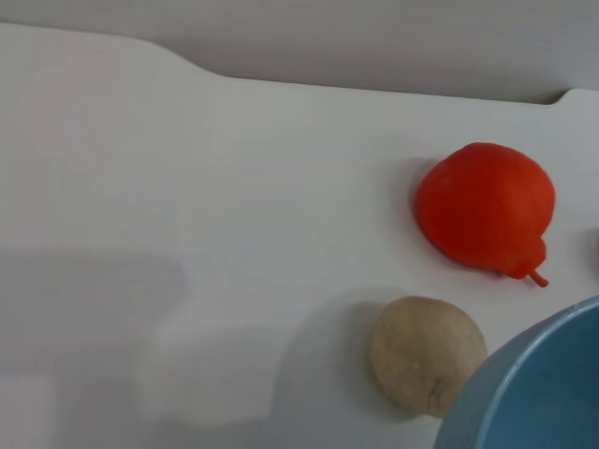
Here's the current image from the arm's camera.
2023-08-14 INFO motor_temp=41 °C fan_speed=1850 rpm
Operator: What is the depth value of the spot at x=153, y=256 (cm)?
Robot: From where the picture was taken, the spot at x=153, y=256 is about 28.5 cm away.
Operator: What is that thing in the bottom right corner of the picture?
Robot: It looks like part of a blue bowl or a similar round container.
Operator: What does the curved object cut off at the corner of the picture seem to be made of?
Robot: It seems to be made of smooth plastic or a similar hard material.
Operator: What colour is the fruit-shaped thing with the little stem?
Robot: It is bright red.
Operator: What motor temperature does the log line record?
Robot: The log line records a motor temperature of 41 °C.
